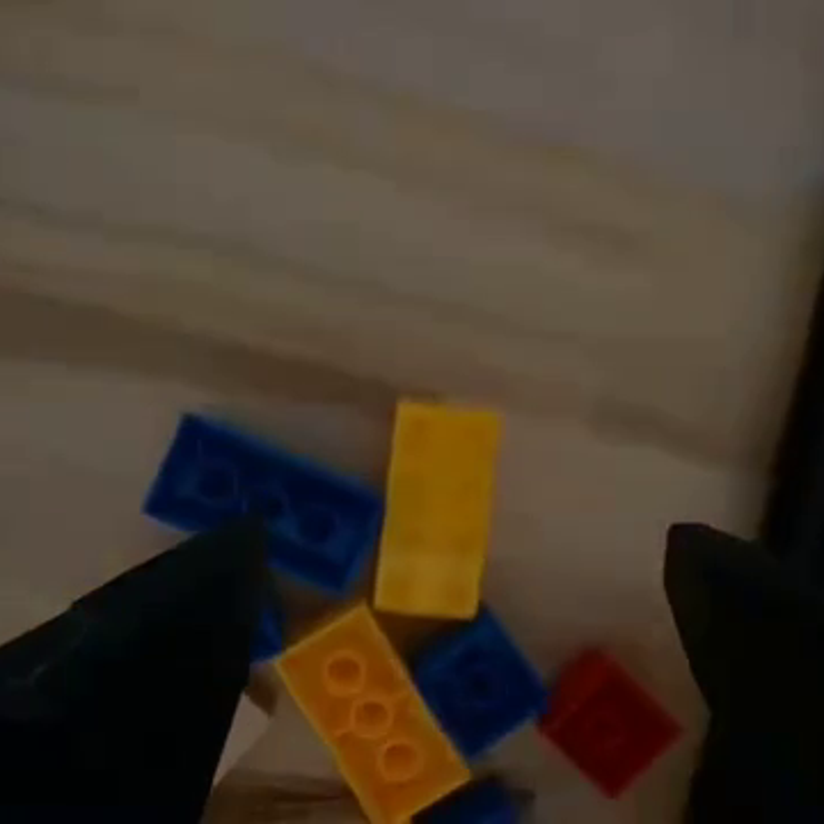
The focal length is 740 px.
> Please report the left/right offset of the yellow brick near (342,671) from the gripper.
It comes to 2.9 centimetres left.
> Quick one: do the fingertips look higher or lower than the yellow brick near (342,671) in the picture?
In the picture, the fingertips appear higher than the yellow brick near (342,671).
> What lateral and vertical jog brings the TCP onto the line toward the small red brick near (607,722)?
That's 5.3 centimetres right and 11.6 centimetres down.
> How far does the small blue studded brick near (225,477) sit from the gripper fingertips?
It measures 12.7 centimetres.
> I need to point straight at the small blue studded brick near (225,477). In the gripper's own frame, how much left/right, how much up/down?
It's 6.4 centimetres left and 3.8 centimetres down in the gripper's frame.
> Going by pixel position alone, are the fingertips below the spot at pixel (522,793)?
No.
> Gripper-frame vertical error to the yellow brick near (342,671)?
Target offset 9.6 centimetres down.
